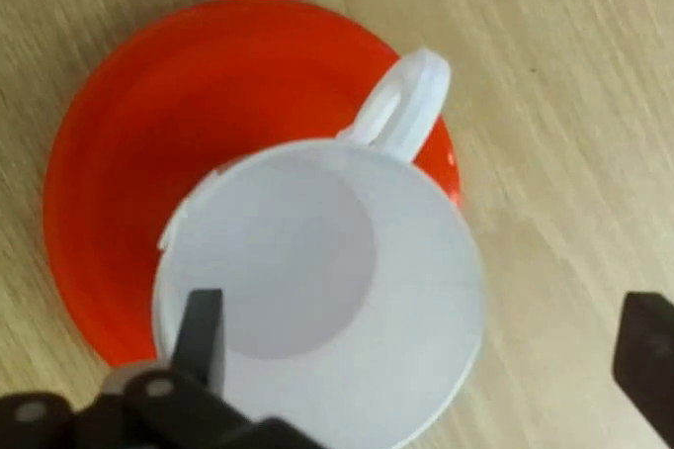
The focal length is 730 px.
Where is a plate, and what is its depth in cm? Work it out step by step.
Location: (210, 83)
Edge pixels: (59, 292), (300, 2)
Size in pixels = √((300 - 59)² + (292 - 2)²) = 377 px
Real size ≈ 11.4 cm
Depth = focal length × real size / size in pixels = 730 × 11.4 / 377 = 22.1 cm
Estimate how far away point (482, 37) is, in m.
0.239
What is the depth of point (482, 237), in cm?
24.8
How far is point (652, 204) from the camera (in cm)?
25.8
